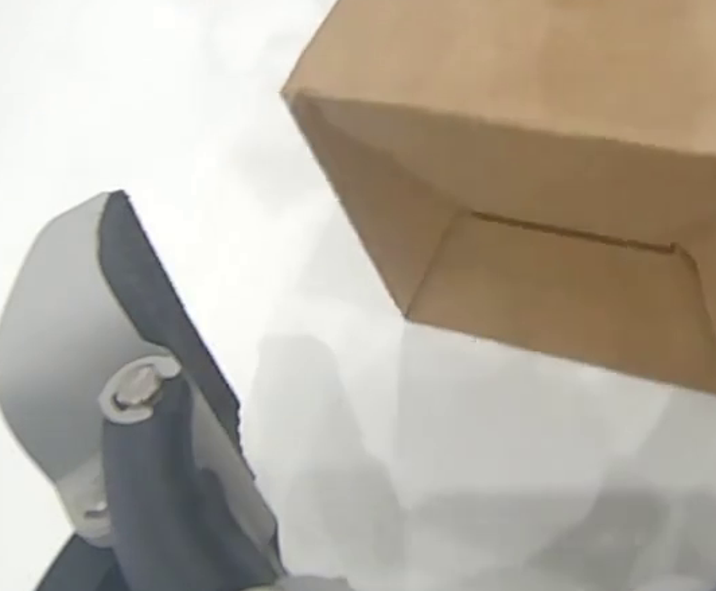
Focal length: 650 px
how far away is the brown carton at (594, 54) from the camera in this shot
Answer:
The distance from the camera to the brown carton at (594, 54) is 0.089 m.
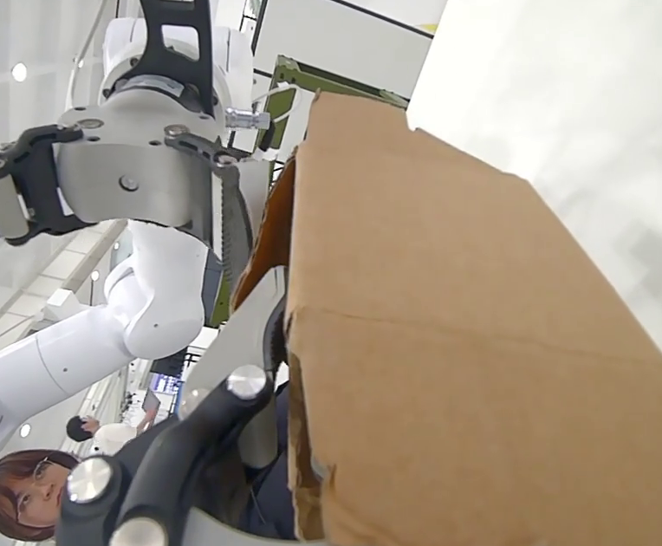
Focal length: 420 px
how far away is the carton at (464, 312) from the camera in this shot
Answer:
The distance from the camera to the carton at (464, 312) is 0.083 m.
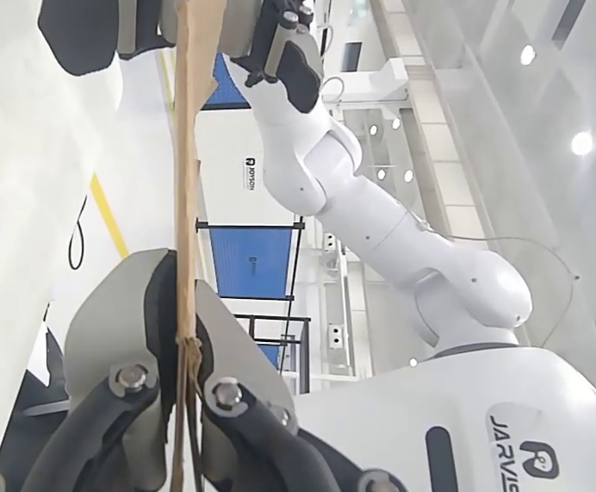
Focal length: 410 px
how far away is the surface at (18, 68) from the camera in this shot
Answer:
The distance from the camera to the surface at (18, 68) is 0.331 m.
